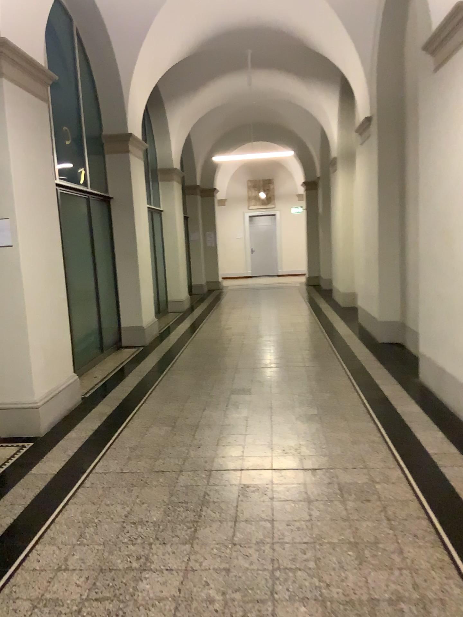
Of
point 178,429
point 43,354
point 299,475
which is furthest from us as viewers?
point 43,354

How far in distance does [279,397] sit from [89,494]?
82.7 inches

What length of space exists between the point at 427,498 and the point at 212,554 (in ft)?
4.06

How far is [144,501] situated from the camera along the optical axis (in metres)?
2.98

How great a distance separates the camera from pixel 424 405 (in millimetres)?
4273

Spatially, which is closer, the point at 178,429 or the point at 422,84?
the point at 178,429

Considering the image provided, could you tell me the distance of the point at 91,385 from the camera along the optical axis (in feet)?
16.1

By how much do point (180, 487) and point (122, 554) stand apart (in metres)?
0.69

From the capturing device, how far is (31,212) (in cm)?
414

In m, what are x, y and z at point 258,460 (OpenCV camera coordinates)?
(0.18, 1.07, 3.44)

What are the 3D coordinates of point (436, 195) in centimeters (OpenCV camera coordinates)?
(175, -90, 435)

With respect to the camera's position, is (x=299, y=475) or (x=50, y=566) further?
(x=299, y=475)

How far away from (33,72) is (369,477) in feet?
13.1

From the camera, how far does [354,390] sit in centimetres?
478

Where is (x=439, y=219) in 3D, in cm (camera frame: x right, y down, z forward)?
(174, -69, 428)

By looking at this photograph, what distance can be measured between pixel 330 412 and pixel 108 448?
5.92 ft

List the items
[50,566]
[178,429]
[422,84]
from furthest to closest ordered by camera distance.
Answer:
1. [422,84]
2. [178,429]
3. [50,566]

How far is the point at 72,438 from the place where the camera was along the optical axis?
4.02 meters

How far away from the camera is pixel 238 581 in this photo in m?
2.25

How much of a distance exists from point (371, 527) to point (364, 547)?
0.57 feet

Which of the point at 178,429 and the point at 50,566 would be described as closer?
the point at 50,566

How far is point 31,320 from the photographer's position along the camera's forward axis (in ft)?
13.6

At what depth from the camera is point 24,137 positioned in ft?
13.3
